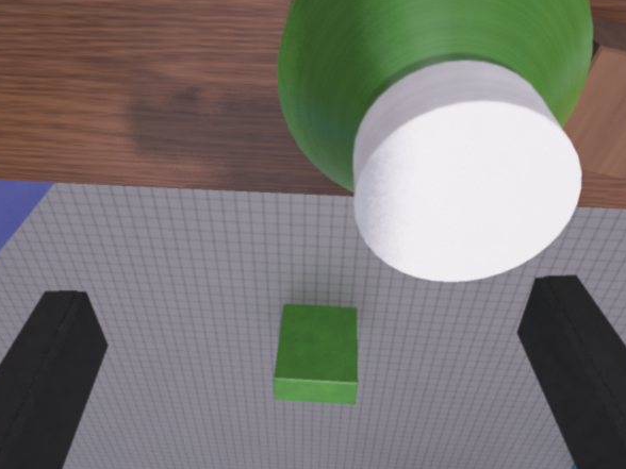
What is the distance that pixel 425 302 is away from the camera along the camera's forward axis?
159.8cm

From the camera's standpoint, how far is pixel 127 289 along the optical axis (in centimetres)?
163.8

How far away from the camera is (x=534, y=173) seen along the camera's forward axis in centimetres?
6.6

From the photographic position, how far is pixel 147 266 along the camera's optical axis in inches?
61.63

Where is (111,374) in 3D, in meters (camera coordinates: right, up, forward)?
(-0.771, -0.536, 1.948)

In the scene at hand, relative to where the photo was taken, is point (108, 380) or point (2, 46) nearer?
point (2, 46)

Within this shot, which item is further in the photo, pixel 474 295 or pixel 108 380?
pixel 108 380

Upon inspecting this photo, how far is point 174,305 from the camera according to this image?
1674mm

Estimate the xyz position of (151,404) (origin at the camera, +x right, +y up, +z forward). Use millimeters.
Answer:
(-653, -689, 2067)

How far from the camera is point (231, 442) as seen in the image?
2.227 m

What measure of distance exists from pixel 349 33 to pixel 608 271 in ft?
5.359

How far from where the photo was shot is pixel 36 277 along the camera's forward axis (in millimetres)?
1624

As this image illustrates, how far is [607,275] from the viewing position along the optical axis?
1.484m

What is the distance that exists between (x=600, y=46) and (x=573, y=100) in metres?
0.068

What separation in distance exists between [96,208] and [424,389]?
4.249 feet

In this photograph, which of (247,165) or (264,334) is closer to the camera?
(247,165)
